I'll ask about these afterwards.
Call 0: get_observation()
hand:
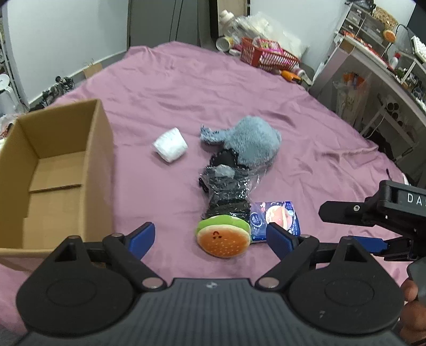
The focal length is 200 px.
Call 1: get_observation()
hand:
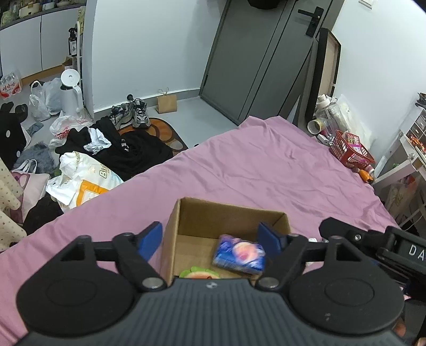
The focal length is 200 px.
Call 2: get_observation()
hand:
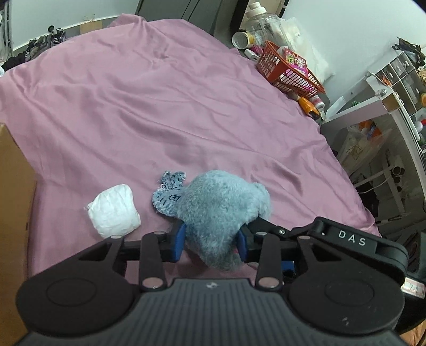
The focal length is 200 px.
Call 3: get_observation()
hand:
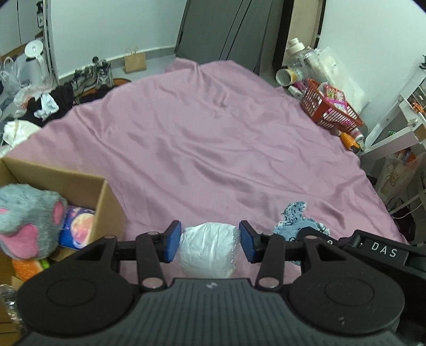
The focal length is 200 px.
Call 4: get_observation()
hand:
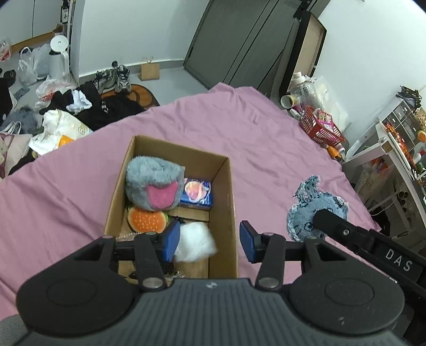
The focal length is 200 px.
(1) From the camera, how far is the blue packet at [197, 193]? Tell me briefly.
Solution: Roughly 12.8 inches.
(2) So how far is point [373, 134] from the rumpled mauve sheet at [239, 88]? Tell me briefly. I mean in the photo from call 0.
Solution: That's roughly 32.1 inches.
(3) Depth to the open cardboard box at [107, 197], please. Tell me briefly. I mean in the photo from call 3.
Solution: Estimated at 5.9 inches.
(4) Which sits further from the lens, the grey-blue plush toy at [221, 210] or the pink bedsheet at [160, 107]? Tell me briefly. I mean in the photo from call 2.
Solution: The pink bedsheet, by depth.
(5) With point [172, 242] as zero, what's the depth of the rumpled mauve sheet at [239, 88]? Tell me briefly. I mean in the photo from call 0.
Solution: Approximately 8.4 inches.
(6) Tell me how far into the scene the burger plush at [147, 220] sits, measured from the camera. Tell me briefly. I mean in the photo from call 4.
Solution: Its depth is about 10.5 inches.
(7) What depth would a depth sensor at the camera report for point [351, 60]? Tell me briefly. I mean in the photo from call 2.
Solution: Roughly 22.0 inches from the viewpoint.
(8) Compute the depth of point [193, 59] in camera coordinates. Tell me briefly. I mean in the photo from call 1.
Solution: 49.5 inches.
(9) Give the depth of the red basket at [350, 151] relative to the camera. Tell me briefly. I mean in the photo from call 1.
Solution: Approximately 21.8 inches.
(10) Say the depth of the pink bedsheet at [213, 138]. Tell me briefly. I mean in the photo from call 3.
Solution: Approximately 12.4 inches.
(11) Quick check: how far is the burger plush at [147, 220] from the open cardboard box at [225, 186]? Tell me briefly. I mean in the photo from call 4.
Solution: Looks like 4.9 inches.
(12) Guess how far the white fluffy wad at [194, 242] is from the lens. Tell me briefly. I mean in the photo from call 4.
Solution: Somewhere near 10.8 inches.
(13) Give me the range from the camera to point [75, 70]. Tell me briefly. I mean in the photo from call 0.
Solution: 38.5 inches.
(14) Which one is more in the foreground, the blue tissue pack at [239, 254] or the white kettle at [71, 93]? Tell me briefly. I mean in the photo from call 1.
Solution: That would be the blue tissue pack.
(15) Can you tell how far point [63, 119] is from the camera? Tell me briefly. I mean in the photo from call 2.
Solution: Approximately 7.0 inches.
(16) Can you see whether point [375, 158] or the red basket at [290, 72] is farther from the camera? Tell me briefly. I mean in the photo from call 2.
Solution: Point [375, 158], I'd say.
